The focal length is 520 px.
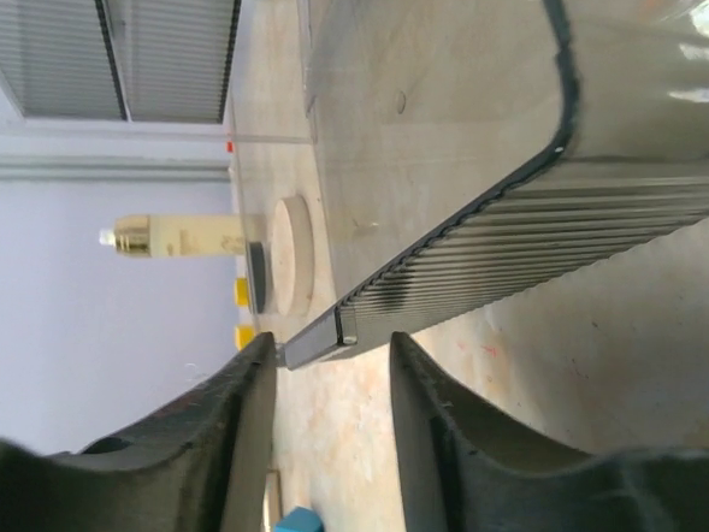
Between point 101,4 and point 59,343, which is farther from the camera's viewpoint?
point 59,343

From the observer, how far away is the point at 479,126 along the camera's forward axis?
15.0cm

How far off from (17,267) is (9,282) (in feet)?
0.081

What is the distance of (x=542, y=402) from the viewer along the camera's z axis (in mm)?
128

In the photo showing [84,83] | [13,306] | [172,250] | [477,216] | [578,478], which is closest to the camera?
[578,478]

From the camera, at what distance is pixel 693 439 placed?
0.089 m

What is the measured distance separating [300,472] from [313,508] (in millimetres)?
48

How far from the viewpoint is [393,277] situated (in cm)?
9.2

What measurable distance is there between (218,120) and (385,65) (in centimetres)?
11.9

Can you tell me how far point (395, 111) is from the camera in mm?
207

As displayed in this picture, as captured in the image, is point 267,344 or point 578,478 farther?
point 267,344

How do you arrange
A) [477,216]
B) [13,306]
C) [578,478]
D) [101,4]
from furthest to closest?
[13,306] > [101,4] > [477,216] > [578,478]

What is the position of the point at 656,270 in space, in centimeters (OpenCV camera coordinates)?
(5.5, 0.1, 9.6)

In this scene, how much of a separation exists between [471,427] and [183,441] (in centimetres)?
4.3

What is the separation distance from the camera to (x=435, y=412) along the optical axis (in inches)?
3.45

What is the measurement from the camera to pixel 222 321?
33.69 inches

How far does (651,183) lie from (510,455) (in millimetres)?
38

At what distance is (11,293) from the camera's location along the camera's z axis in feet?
2.550

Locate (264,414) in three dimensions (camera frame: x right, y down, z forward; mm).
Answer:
(-20, 33, 113)

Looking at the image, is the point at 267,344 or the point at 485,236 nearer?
the point at 485,236

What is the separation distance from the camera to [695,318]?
89 millimetres

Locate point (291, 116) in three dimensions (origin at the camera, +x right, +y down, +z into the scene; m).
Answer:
(-0.047, -0.113, 0.392)

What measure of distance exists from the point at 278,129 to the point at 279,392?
0.799ft
